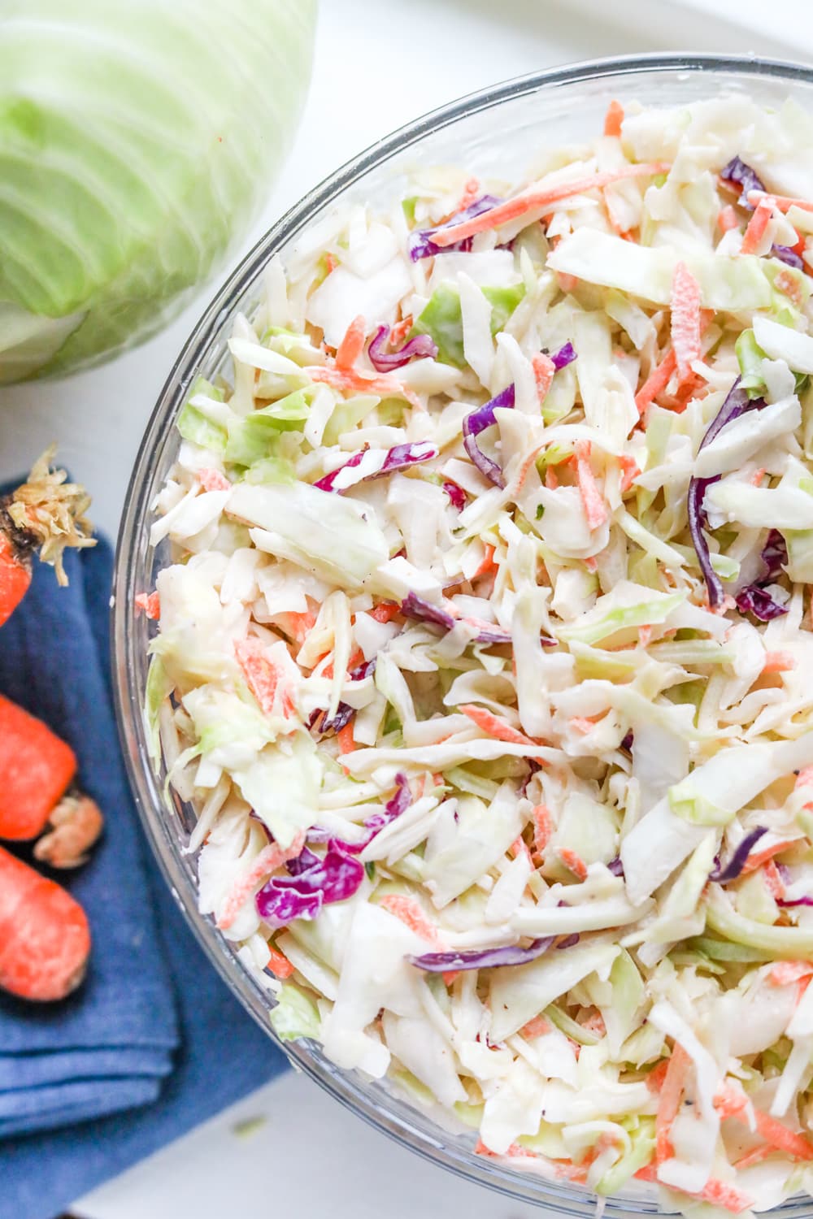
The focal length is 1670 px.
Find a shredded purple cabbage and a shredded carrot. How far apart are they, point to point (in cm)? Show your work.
Shredded purple cabbage: pixel (702, 484), depth ≈ 33.8 cm
Shredded carrot: pixel (541, 202), depth ≈ 34.3 cm
Offset across the image ≈ 6.7 cm
Depth offset = 34.3 − 33.8 = 0.5 cm
Total distance = √(offset across the image² + depth offset²) = √(6.7² + 0.5²) = 6.7 cm
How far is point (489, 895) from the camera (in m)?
0.333
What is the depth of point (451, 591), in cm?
34.3
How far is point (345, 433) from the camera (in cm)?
34.2
